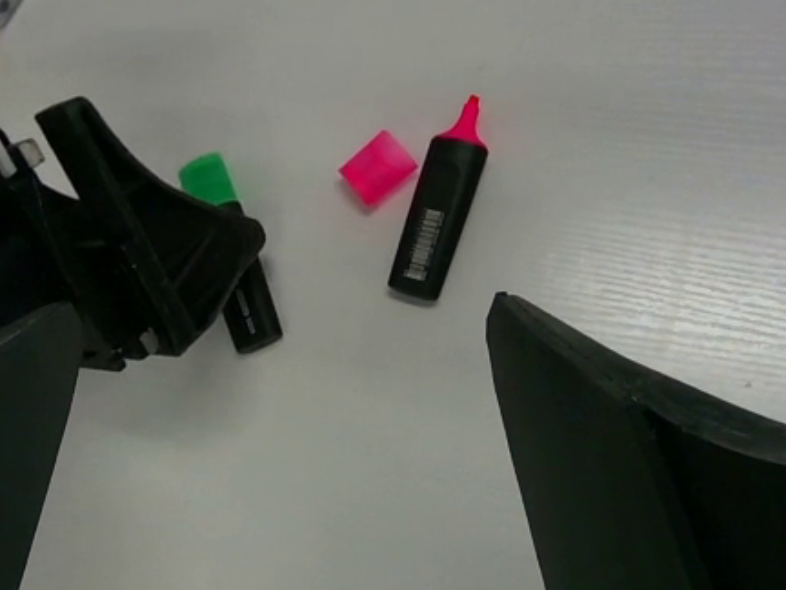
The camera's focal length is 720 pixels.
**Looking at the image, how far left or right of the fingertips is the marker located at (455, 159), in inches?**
Around 3 in right.

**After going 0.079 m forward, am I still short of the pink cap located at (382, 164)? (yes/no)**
Yes.

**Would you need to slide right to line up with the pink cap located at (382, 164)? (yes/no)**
Yes.

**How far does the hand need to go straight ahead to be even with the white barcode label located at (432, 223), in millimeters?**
Roughly 124 mm.

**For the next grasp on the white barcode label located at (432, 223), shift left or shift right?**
It's right for the white barcode label located at (432, 223).

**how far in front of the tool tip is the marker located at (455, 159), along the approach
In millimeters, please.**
Around 149 mm to go.

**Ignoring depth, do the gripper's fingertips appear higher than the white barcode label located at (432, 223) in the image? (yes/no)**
No.

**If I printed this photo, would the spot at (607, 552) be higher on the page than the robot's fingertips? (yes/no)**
No.

